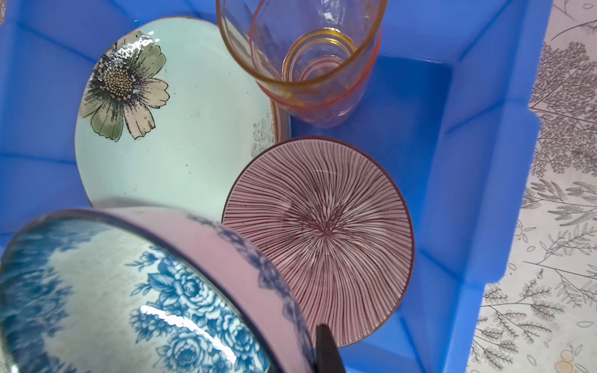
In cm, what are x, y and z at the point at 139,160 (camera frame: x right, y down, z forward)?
(-15.4, -2.3, 25.5)

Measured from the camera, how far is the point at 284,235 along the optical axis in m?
0.179

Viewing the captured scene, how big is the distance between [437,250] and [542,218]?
11.7 centimetres

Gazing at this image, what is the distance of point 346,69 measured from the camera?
0.121 metres

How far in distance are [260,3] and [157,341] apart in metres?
0.179

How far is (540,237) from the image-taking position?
8.40 inches

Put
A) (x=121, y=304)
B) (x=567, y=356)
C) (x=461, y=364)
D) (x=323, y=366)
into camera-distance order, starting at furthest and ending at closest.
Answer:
1. (x=567, y=356)
2. (x=461, y=364)
3. (x=121, y=304)
4. (x=323, y=366)

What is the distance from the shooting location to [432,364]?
147mm

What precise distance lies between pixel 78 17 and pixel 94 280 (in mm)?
254

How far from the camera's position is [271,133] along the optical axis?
21.6cm

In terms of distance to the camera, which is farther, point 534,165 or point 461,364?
point 534,165

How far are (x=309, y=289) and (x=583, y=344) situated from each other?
9.52 inches

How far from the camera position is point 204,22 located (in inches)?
8.94

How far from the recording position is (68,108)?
24.8cm

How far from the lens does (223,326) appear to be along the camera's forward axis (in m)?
0.115

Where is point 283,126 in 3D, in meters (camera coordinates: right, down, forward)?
(-0.012, -0.047, 0.220)

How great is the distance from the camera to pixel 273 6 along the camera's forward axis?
0.549 ft

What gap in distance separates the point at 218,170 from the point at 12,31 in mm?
177

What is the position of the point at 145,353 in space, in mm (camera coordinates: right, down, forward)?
(-69, 71, 116)

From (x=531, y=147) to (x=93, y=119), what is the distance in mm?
346

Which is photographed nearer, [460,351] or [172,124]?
[460,351]

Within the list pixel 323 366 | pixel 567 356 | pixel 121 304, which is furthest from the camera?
pixel 567 356

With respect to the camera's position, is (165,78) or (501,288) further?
(165,78)
